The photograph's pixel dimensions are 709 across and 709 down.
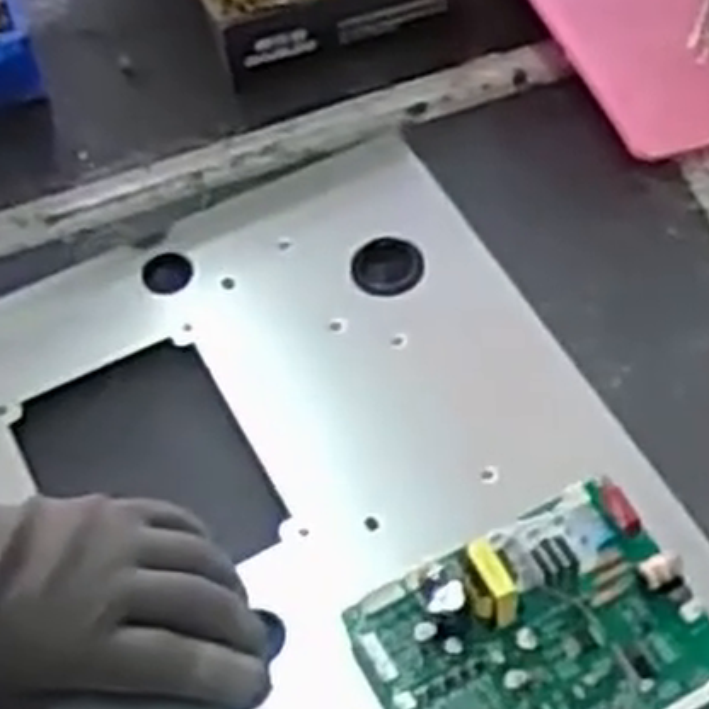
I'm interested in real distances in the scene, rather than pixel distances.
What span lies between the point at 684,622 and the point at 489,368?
190 mm

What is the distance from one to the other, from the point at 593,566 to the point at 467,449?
0.108 meters

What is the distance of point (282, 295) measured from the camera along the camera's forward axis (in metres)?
0.791

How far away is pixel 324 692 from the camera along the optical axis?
654 mm

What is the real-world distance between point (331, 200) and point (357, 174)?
0.081ft

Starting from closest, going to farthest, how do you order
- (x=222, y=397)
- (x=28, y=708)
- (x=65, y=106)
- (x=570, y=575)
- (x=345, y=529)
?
(x=28, y=708) → (x=570, y=575) → (x=345, y=529) → (x=222, y=397) → (x=65, y=106)

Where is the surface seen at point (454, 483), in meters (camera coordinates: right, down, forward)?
(0.052, 0.067, 0.698)

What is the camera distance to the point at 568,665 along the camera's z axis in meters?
0.602

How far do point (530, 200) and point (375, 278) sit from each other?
118mm

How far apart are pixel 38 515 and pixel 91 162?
402mm

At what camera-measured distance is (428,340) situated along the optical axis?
0.755 metres

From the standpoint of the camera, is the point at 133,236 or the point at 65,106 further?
the point at 65,106

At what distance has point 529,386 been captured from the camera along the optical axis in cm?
72.3

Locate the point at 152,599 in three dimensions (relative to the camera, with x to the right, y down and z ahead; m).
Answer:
(-0.079, 0.096, 0.530)

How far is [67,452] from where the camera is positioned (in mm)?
751

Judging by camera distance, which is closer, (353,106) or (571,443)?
(571,443)

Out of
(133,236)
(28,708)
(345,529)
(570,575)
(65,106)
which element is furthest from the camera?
(65,106)

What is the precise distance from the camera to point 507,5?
883 mm

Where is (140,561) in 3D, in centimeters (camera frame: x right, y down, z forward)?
(-8.5, 8.2, 54.0)

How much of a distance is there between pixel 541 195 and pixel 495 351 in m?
0.137

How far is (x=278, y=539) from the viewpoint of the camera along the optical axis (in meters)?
0.697

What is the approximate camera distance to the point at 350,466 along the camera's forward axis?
0.716 metres

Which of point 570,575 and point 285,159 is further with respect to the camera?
point 285,159
